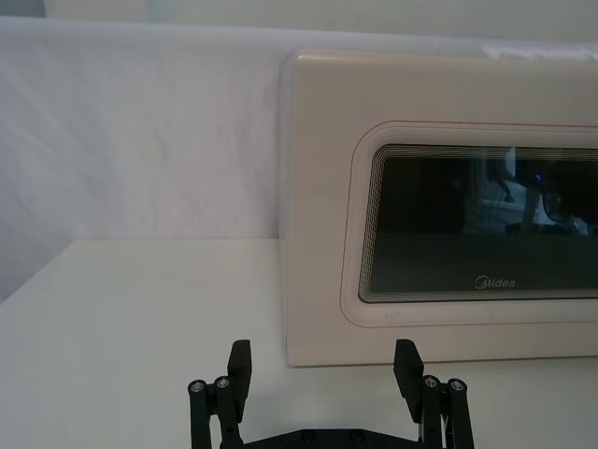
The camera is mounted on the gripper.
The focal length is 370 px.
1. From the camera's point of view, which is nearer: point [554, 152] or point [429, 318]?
Point [554, 152].
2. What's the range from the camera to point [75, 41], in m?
0.447 m.
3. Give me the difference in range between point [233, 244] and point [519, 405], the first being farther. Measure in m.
0.273 m.
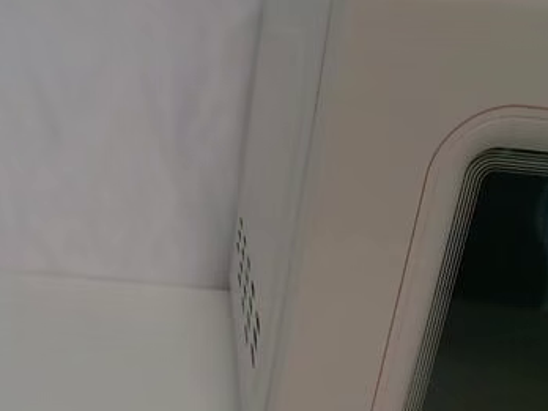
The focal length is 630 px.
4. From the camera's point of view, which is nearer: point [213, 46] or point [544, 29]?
Point [544, 29].
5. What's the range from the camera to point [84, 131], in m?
0.502 m.
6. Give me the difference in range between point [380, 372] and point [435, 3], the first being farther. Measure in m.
0.044 m.
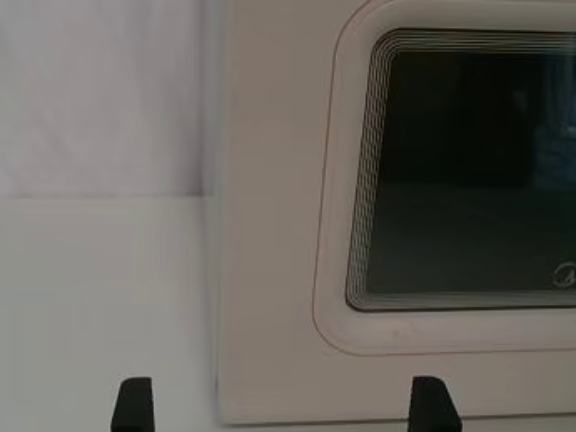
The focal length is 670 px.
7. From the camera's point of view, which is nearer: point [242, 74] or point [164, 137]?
Point [242, 74].
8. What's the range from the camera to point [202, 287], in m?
0.458 m.
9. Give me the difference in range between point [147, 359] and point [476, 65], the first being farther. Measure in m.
0.134 m.
